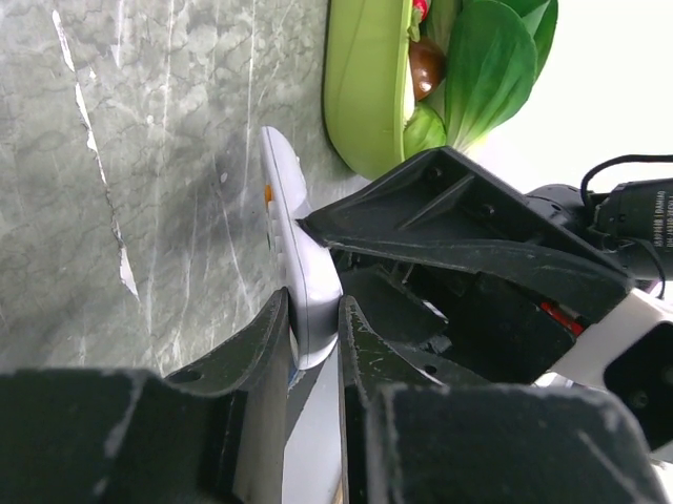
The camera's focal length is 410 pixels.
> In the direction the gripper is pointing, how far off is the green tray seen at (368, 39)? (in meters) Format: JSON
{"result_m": 0.286}
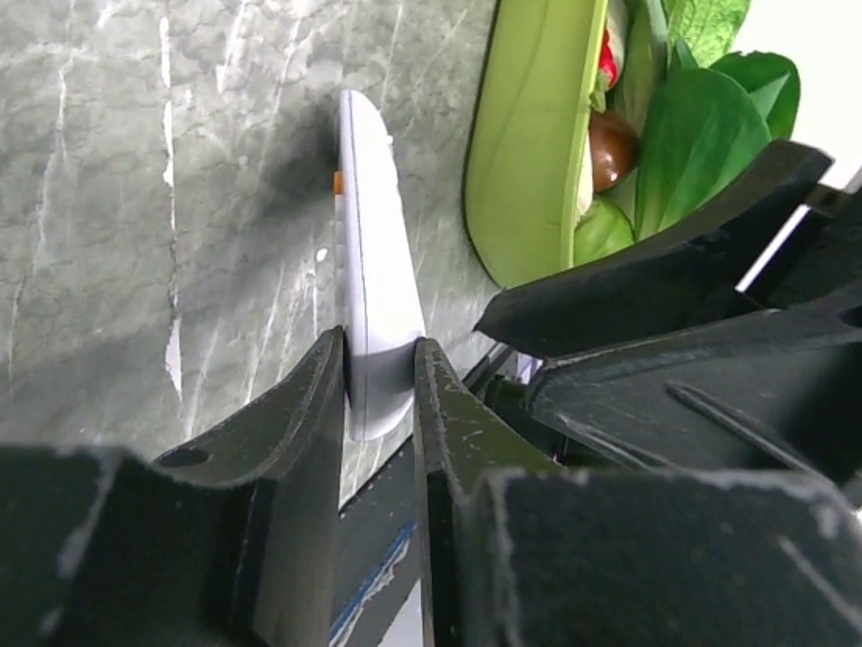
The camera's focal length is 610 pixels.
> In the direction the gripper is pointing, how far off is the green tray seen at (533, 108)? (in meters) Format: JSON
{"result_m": 0.251}
